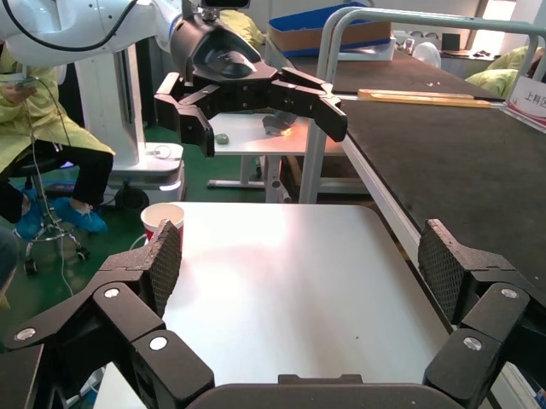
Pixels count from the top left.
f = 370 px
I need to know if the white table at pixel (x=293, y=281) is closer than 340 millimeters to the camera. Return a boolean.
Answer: False
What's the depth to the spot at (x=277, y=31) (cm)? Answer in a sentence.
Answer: In this image, the depth of the spot at (x=277, y=31) is roughly 173.7 centimeters.
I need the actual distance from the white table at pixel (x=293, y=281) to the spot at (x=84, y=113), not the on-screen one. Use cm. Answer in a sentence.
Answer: The distance from the white table at pixel (x=293, y=281) to the spot at (x=84, y=113) is 184.5 centimeters.
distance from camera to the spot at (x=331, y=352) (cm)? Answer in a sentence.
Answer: The spot at (x=331, y=352) has a depth from the camera of 62.0 centimeters.
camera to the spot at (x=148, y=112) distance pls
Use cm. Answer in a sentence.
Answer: In camera coordinates, the spot at (x=148, y=112) has a depth of 352.1 centimeters.
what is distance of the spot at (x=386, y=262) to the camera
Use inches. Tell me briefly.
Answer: The spot at (x=386, y=262) sits 32.2 inches from the camera.
